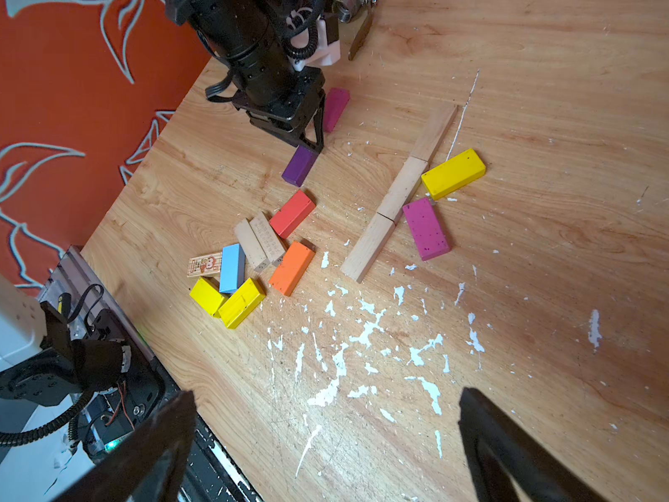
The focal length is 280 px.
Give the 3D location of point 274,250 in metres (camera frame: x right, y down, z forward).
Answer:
(-0.078, -0.001, 0.360)

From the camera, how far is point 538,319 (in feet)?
0.833

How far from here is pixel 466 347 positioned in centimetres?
26.7

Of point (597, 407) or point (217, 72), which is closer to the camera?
point (597, 407)

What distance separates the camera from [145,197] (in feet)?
1.700

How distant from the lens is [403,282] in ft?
1.001

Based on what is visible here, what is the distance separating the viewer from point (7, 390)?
0.283 m

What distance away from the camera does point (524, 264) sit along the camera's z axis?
0.270 metres

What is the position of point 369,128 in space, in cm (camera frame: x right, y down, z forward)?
(4.8, -15.7, 38.3)

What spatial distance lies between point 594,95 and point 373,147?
23.2 cm

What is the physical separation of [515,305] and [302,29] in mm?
328

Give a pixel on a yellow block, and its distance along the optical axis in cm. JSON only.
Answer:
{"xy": [453, 172], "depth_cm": 31.1}

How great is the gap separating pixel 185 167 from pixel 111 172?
189 millimetres

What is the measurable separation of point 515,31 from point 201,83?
0.552 metres

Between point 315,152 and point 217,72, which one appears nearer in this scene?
point 315,152

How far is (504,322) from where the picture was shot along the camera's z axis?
262 millimetres

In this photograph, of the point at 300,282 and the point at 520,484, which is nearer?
the point at 520,484

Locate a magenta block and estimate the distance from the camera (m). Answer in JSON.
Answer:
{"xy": [425, 228], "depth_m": 0.301}

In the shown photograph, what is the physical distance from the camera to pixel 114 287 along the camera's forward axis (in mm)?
471
